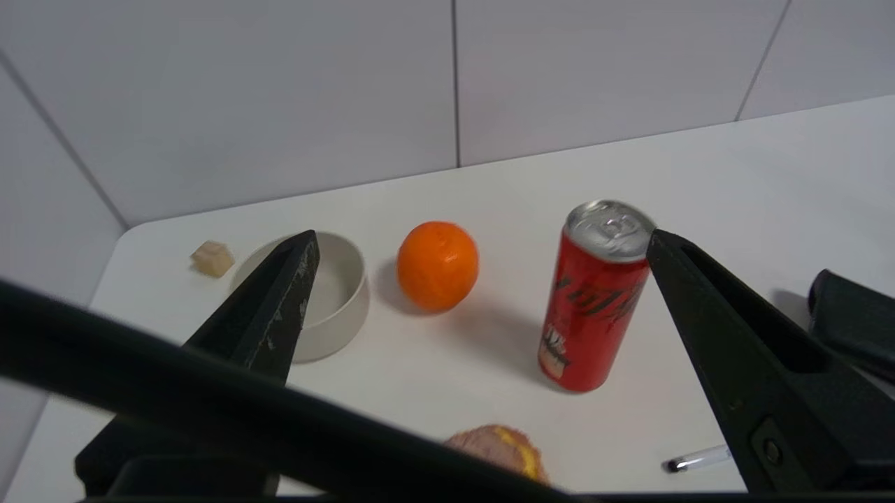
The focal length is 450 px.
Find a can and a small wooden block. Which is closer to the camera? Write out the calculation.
Can: pixel (601, 273), depth ≈ 24.9 cm
Small wooden block: pixel (212, 259), depth ≈ 44.6 cm
Comparison: 24.9 < 44.6
Closer: can
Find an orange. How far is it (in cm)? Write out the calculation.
Location: (436, 253)
Edge pixels: (437, 221), (437, 311)
Size in the image = 311 - 221 = 90 px
Actual size ≈ 7.7 cm
Distance from the camera = focal length * actual size / size in the image = 450 * 7.7 / 90 = 38.5 cm
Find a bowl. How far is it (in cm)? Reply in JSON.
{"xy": [337, 271], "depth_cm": 41.9}
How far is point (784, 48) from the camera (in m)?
0.545
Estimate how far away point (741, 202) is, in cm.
49.0
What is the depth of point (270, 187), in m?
0.538
